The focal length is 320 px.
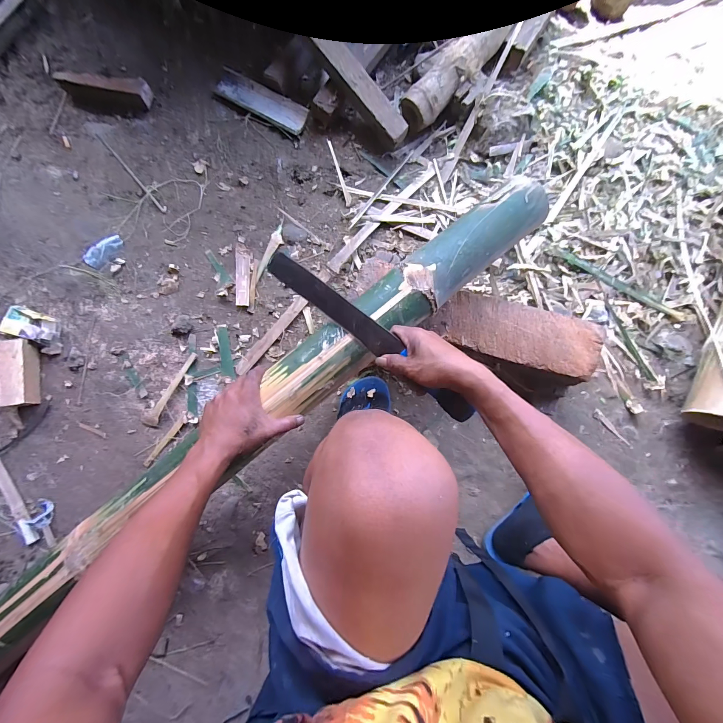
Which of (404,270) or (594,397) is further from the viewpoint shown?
(594,397)

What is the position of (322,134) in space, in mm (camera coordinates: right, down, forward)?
(-95, -547, 775)

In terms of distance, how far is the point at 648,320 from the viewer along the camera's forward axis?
71.0 centimetres

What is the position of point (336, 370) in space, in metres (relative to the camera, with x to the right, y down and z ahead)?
(-0.038, 0.014, 0.480)

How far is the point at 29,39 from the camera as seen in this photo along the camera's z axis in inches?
32.78

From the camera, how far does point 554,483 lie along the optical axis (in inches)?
11.90

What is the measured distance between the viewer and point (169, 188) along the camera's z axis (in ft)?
2.469

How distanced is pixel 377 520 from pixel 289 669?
0.685 ft

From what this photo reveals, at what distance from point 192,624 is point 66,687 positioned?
0.499 meters

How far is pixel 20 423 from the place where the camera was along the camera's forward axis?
0.643 m

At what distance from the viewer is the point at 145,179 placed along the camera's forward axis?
0.752 meters

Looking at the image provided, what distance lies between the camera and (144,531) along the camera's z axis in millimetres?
304

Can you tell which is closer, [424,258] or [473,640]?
[473,640]

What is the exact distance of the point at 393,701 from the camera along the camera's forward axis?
0.757 feet

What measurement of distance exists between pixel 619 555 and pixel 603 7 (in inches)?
51.66

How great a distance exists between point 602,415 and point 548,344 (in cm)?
24.5

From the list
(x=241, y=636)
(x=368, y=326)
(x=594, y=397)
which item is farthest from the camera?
(x=594, y=397)

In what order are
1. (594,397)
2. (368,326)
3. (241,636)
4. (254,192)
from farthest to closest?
(254,192), (594,397), (241,636), (368,326)

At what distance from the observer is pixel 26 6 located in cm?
83.1

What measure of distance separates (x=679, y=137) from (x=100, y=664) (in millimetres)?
1350

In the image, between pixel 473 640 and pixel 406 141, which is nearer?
pixel 473 640

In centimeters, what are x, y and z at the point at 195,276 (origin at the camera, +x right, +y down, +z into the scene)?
(-36.8, -18.8, 71.2)

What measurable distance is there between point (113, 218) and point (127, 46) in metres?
0.499
